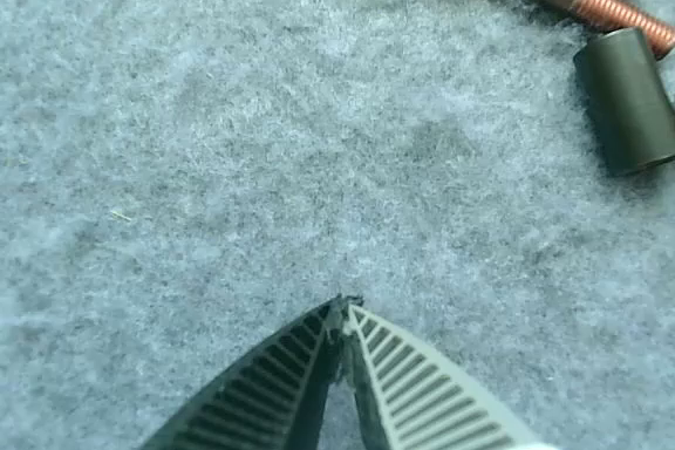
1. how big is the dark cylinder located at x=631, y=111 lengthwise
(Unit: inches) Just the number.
1.3
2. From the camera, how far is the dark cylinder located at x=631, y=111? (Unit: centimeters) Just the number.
12.9
